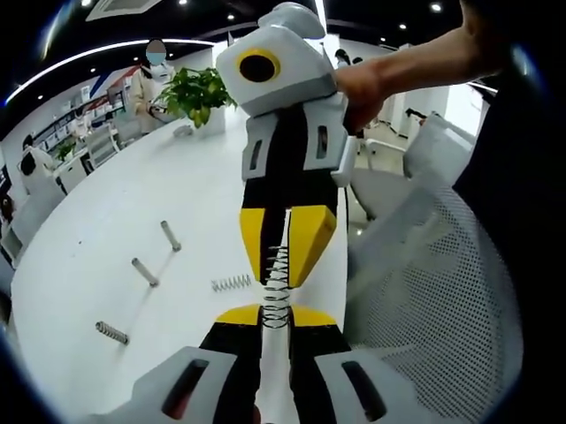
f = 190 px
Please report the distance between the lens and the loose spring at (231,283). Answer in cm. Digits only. 23.5
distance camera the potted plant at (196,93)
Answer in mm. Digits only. 537
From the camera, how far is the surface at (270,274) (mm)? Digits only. 112
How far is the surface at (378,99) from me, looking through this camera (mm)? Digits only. 140
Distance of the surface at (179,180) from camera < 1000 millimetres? yep
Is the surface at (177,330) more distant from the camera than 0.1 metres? yep
